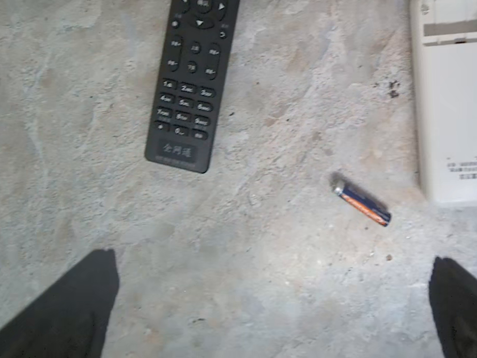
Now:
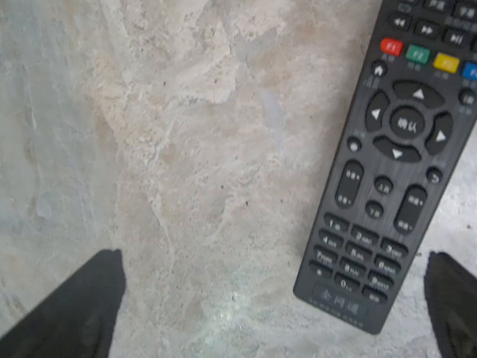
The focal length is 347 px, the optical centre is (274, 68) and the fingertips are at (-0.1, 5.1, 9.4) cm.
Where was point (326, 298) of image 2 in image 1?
[167, 150]
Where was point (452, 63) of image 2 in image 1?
out of view
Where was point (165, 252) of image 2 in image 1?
[39, 176]
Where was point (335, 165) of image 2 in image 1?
[165, 44]
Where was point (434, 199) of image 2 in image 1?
[225, 49]
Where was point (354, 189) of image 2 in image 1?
[178, 55]
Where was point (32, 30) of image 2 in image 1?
out of view
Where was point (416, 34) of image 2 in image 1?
out of view
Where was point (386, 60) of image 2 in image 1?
out of view
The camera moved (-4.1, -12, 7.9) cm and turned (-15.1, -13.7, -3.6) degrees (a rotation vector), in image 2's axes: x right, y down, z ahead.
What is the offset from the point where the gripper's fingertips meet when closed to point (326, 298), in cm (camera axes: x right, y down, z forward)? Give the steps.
Same point in image 1: (167, 150)
Lens distortion: small
Corrected for the turn = (167, 150) rotated by (15.1, 13.7, 3.6) degrees = (253, 51)
Parallax in y = 51 − 298 = -247 px
Pixels from centre = 51 − 68 = -17 px
Depth = (focal length × move down − pixels from centre × move ahead) ÷ parallax = (347 × (-12) − (-17) × 7.9) ÷ (-247) = (-4164 − (-134.3)) ÷ (-247) = -4029.7 ÷ (-247) = 16.3 cm
Right of the camera ≈ 2.5 cm
Down from the camera ≈ 10.1 cm
From the fingertips = (right, down, depth) − fingertips = (2.5, 10.1, 16.3) − (-0.1, 5.1, 9.4) = (2.6, 5.0, 6.9) cm
If I closed now, would that point be between the fingertips? no
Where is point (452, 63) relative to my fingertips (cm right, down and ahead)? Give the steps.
Same point in image 1: out of view, so can't triangulate
Estimated depth ≈ 12.4 cm
Right of the camera = (x − centre x) × depth ÷ focal length = (452 − 274) × 12.4 ÷ 347 = 6.4 cm
Down from the camera = (y − centre y) × depth ÷ focal length = (63 − 68) × 12.4 ÷ 347 = -0.2 cm
From the fingertips = (right, down, depth) − fingertips = (6.4, -0.2, 12.4) − (-0.1, 5.1, 9.4) = (6.5, -5.3, 3.0) cm
If I closed now, would that point be between the fingertips? no
